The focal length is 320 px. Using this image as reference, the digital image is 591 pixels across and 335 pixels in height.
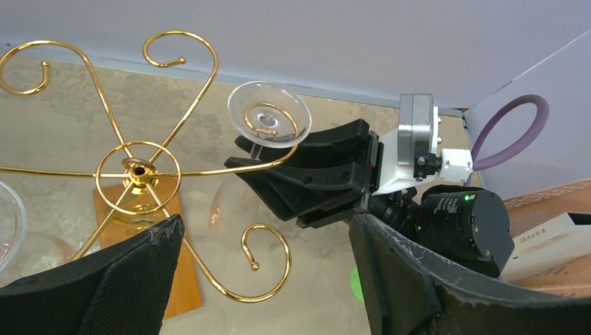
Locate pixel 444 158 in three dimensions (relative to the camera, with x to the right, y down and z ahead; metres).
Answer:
(0.099, -0.006, 0.217)

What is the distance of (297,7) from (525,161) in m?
0.665

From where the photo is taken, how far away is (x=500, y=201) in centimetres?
26.8

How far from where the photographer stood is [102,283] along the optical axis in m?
0.085

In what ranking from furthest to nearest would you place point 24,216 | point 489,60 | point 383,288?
point 489,60
point 24,216
point 383,288

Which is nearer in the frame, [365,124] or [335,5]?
[365,124]

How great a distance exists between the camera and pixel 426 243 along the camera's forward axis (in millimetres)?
275

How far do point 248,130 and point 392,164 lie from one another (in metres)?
0.116

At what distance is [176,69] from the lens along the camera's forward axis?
25.17 inches

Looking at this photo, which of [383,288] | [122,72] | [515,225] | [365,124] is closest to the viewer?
[383,288]

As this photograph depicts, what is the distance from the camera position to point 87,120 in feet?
1.772

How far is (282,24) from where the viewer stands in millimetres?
571

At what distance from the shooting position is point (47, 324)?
6.6 centimetres

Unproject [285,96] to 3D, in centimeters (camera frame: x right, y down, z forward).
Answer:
(-0.9, -5.9, 26.8)

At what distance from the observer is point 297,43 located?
2.026 feet

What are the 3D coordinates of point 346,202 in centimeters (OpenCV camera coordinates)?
(4.2, 2.9, 26.7)

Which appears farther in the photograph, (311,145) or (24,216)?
(24,216)

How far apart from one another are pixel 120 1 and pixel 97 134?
218 mm

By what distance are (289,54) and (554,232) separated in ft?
1.705

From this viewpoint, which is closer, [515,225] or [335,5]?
[335,5]

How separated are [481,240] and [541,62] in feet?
2.454

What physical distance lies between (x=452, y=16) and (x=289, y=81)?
1.114ft

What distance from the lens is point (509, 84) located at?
0.838 meters
